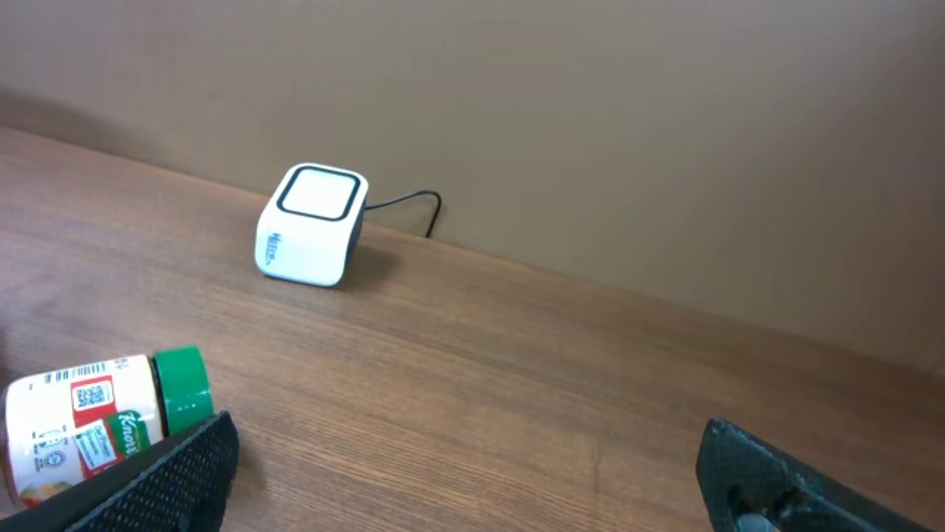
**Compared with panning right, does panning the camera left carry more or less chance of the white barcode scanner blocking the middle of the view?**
more

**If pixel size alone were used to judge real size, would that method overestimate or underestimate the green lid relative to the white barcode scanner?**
overestimate

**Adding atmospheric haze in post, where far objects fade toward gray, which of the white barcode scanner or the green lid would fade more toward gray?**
the white barcode scanner

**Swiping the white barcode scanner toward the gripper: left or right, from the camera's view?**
right

